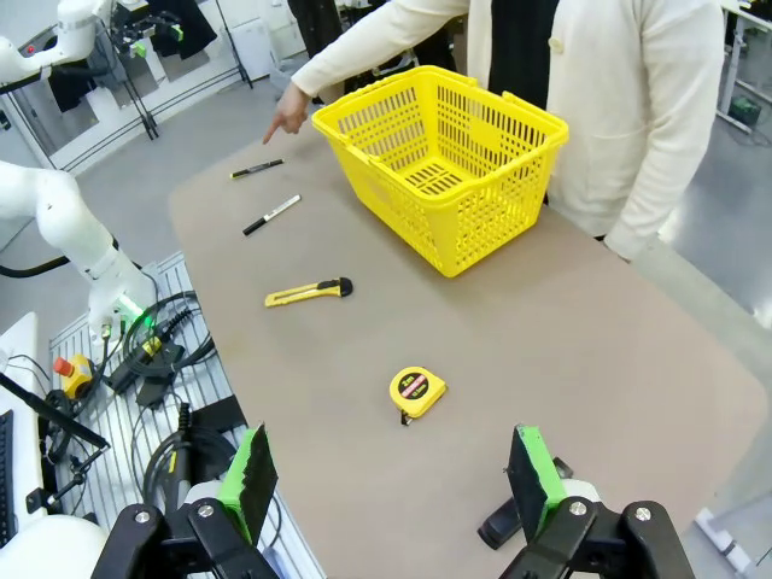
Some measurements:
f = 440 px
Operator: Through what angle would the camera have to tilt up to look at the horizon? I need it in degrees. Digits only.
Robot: 49
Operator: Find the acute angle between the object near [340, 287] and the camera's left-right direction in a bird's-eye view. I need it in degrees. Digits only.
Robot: 1
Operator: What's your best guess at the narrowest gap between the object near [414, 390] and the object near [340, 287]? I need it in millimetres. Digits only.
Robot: 173
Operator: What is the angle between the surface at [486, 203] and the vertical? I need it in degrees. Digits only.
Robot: 10
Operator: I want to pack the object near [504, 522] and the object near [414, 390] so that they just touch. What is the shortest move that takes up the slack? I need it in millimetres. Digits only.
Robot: 147
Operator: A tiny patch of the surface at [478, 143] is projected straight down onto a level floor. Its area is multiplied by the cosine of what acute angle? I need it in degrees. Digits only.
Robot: 83
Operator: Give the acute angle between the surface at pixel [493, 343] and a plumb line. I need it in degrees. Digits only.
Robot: 90
